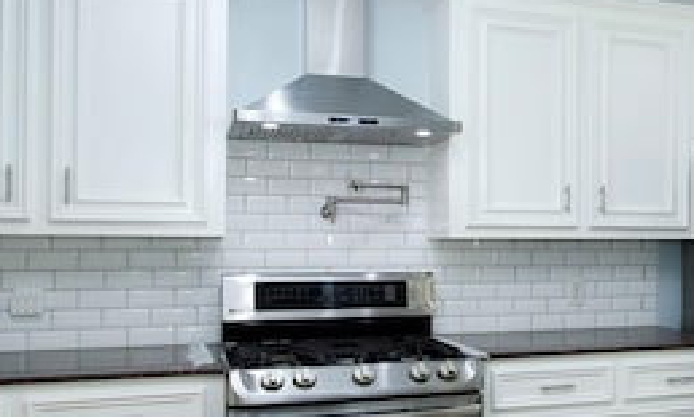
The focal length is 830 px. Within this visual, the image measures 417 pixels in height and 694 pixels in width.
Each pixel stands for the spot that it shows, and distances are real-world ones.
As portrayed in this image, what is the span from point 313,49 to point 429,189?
73cm

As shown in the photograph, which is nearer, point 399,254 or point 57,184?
point 57,184

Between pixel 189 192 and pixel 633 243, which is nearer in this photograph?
pixel 189 192

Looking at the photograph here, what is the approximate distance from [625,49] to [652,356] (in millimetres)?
1300

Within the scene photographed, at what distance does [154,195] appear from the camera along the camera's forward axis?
2988mm

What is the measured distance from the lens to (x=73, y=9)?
2.95 metres

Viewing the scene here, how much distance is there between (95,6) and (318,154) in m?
0.96

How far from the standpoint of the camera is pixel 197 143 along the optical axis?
119 inches

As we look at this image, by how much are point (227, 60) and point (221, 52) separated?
25 cm

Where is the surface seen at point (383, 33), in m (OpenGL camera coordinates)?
(0.17, 0.73, -3.52)

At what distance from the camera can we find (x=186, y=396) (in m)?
2.69

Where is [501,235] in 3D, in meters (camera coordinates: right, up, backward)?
(0.63, -0.11, -3.27)

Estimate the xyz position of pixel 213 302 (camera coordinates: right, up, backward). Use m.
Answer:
(-0.49, -0.37, -3.33)

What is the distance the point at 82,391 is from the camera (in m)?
2.64

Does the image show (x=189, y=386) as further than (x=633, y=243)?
No

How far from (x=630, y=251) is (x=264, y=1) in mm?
1957

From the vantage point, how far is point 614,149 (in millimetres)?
3382

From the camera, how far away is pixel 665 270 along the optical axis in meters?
3.78

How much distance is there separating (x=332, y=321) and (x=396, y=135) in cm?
77

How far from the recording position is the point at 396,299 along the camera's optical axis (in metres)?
3.39

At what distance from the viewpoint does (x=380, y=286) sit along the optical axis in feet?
11.1
